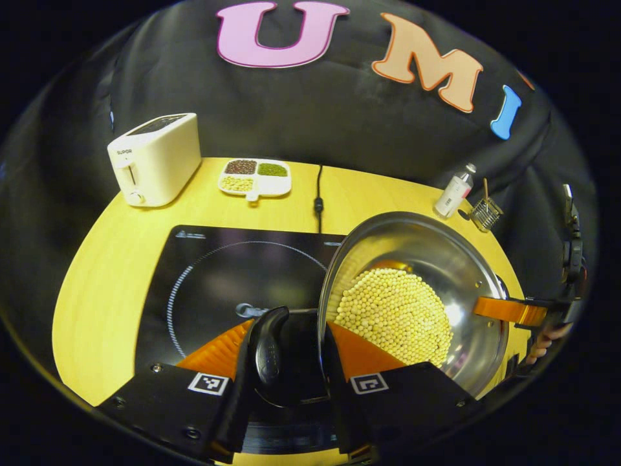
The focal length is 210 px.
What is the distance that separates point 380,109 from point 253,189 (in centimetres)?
38.5

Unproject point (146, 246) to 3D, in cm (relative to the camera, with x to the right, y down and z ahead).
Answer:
(-26.5, 2.4, 25.8)

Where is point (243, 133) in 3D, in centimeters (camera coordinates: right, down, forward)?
(-16.7, -29.7, 45.9)

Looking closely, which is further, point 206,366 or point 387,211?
point 387,211

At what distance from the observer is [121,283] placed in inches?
7.91

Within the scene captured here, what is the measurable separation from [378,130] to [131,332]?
2.244 ft

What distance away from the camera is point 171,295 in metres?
0.182

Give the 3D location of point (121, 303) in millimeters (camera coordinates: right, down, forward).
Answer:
(-260, 112, 181)

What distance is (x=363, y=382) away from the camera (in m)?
0.061

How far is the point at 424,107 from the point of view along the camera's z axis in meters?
0.380

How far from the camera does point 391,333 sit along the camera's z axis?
18.0cm

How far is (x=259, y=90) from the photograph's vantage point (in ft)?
1.191

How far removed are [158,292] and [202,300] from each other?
0.058m

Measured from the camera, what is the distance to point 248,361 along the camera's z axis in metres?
0.087

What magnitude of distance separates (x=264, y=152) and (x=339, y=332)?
528mm

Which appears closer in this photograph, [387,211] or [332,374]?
[332,374]

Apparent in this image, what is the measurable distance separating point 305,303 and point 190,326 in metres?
0.126

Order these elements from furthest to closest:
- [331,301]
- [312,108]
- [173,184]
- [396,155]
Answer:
1. [396,155]
2. [312,108]
3. [173,184]
4. [331,301]

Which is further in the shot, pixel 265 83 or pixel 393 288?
pixel 265 83

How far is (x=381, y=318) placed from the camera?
7.48 inches

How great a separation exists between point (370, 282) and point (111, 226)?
0.459m

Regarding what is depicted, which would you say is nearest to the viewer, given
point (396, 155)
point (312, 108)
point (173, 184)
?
point (173, 184)

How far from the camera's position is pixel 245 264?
233mm
